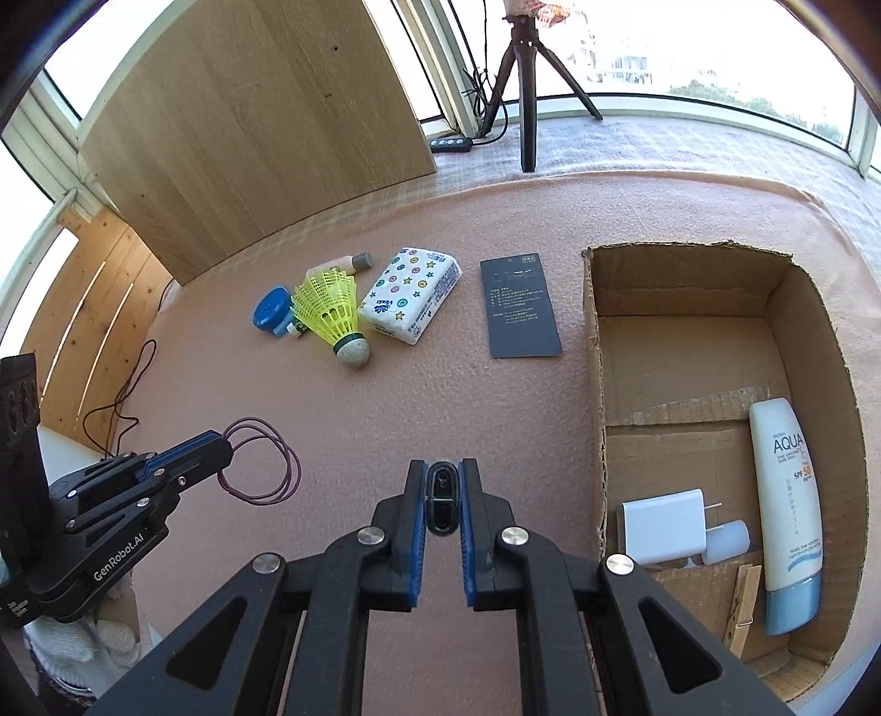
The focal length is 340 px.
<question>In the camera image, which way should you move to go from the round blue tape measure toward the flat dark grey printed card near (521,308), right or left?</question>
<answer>Right</answer>
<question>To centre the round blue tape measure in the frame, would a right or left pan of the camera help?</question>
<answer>Left</answer>
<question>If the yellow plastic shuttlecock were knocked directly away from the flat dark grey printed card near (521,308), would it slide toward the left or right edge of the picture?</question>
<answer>Left</answer>
